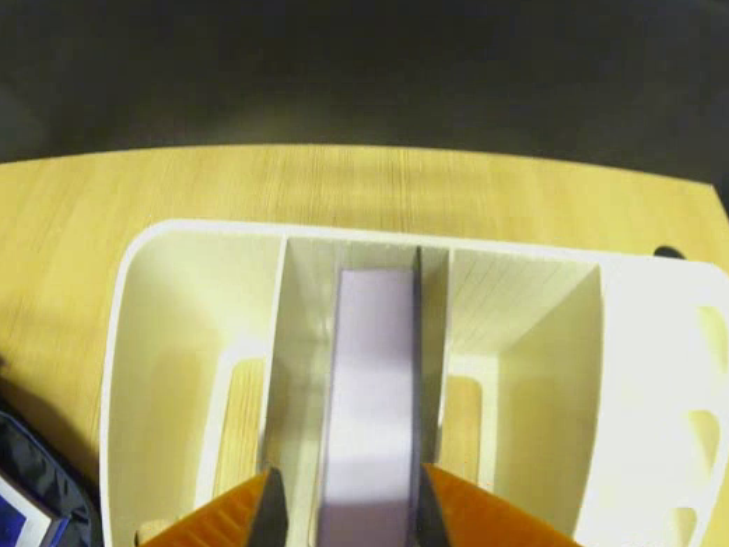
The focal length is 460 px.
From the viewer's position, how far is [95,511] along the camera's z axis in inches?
9.92

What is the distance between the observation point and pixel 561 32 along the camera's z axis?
26.3 centimetres

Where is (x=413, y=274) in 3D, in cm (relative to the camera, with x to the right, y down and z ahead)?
(2.2, 0.1, 19.8)

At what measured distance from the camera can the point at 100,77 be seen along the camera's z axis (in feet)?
1.05

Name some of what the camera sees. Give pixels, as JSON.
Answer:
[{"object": "bookshelf", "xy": [666, 385]}]

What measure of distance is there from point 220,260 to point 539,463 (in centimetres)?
23.6

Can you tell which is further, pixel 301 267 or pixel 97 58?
pixel 97 58

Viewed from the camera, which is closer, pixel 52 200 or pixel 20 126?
pixel 20 126

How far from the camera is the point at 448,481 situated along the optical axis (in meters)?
0.14

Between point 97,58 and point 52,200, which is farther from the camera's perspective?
point 52,200

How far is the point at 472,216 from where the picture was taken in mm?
417

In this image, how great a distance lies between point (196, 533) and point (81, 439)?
0.30 meters

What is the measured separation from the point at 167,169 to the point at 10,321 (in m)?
0.26

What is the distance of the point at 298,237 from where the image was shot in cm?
19.7

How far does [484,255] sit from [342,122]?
267 millimetres

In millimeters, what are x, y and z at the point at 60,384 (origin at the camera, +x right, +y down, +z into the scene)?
(-277, 115, 334)

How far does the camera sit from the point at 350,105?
1.245 ft

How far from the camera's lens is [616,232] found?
41.4 centimetres
